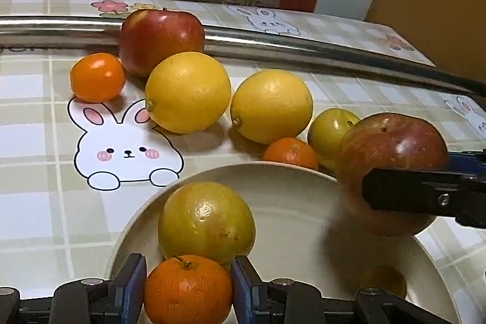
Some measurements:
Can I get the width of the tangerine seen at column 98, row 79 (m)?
0.039 metres.
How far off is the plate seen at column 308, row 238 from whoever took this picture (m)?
0.235 metres.
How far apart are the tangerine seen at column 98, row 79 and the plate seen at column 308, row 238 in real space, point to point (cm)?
17.5 centimetres.
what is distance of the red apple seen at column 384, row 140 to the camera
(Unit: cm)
17.7 centimetres.
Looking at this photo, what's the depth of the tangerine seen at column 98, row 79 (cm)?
27.4 centimetres.
